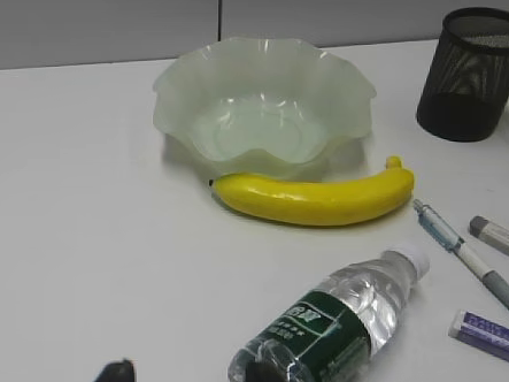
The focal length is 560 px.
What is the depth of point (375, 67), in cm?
66.5
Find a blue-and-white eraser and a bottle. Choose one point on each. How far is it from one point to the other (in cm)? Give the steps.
Blue-and-white eraser: pixel (471, 329), depth ≈ 39.7 cm
Bottle: pixel (329, 334), depth ≈ 34.4 cm
Difference across the image ≈ 11.3 cm
Depth difference = 39.7 − 34.4 = 5.3 cm
Total distance = √(difference across the image² + depth difference²) = √(11.3² + 5.3²) = 12.5 cm
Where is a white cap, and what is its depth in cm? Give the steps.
Pixel: (408, 249)
Edge pixels: (396, 244), (426, 270)
Size in the image = √((426 − 396)² + (270 − 244)²) = 40 px
True size ≈ 2.9 cm
Distance from the camera = focal length × true size / size in the image = 560 × 2.9 / 40 = 40.6 cm
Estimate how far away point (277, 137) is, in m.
0.581
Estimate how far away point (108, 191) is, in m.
0.532
